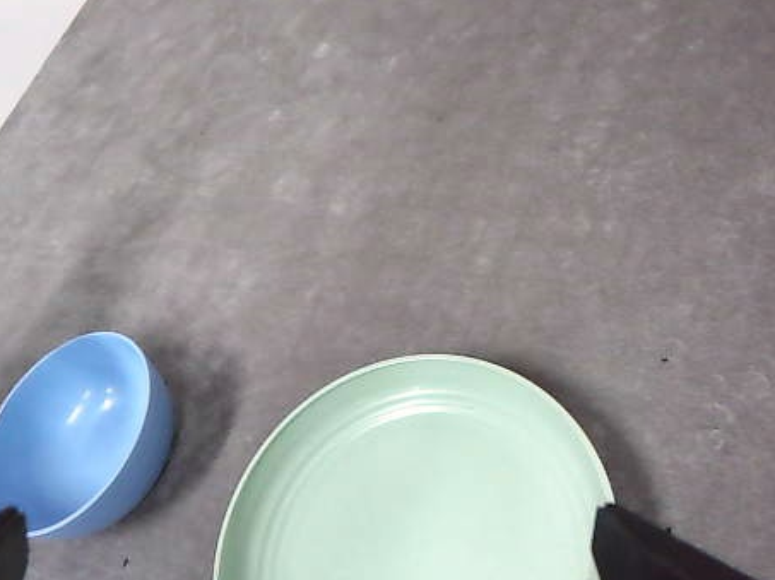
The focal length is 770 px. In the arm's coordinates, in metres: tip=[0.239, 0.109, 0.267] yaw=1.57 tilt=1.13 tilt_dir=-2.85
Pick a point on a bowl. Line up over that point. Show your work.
Bowl: pixel (76, 433)
Spot straight below the gripper: below the picture
Offset right in the picture ≈ -0.310 m
Offset up in the picture ≈ 0.227 m
Picture right, in the arm's axes = (cos(yaw), sin(yaw)) = (cos(1.57), sin(1.57)) = (0.001, 1.000)
Picture up, in the arm's axes = (-sin(yaw), cos(yaw)) = (-1.000, 0.001)
Move = offset right × picture right + offset up × picture up = -0.310 × (0.001, 1.000) + 0.227 × (-1.000, 0.001) = (-0.227, -0.310) m
Target = tip + move = (0.239, 0.109) + (-0.227, -0.310) = (0.012, -0.201) m
Length of the move = √((-0.227)² + (-0.310)²) = 0.384 m
Already lined up (within 0.02 m)? 0.384 ≥ 0.02, so no
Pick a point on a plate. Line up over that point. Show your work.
Plate: pixel (416, 555)
Spot straight below the gripper: below the picture
Offset right in the picture ≈ -0.078 m
Offset up in the picture ≈ 0.098 m
Picture right, in the arm's axes = (cos(yaw), sin(yaw)) = (cos(1.57), sin(1.57)) = (0.001, 1.000)
Picture up, in the arm's axes = (-sin(yaw), cos(yaw)) = (-1.000, 0.001)
Move = offset right × picture right + offset up × picture up = -0.078 × (0.001, 1.000) + 0.098 × (-1.000, 0.001) = (-0.098, -0.078) m
Target = tip + move = (0.239, 0.109) + (-0.098, -0.078) = (0.141, 0.031) m
Length of the move = √((-0.098)² + (-0.078)²) = 0.125 m
Already lined up (within 0.02 m)? 0.125 ≥ 0.02, so no
